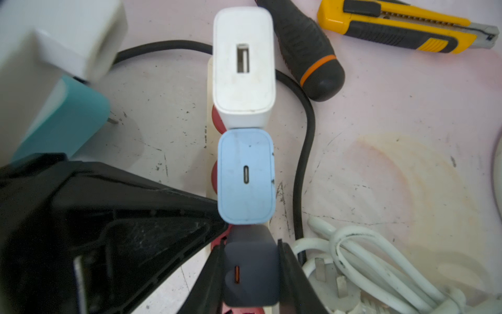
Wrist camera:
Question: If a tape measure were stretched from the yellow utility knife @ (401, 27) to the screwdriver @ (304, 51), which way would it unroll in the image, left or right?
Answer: Left

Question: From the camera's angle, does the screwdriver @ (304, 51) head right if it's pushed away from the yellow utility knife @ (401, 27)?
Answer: No

